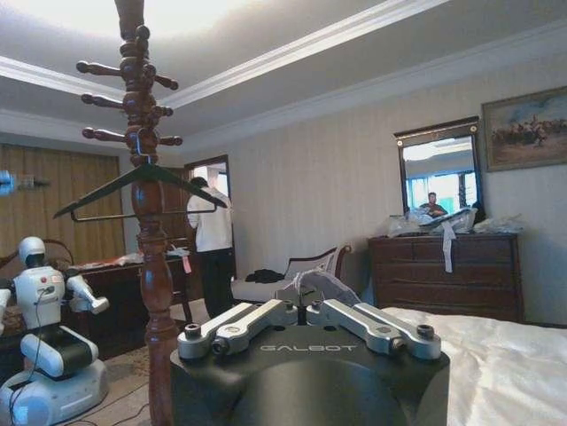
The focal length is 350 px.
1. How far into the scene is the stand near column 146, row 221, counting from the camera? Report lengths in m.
0.91 meters
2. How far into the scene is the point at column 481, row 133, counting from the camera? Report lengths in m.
3.08 meters
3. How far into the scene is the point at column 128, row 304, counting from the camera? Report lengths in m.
3.28 meters
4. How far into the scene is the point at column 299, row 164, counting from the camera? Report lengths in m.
4.22 meters
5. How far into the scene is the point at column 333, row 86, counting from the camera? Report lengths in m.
3.75 meters
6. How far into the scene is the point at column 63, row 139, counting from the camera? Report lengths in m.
4.18 meters
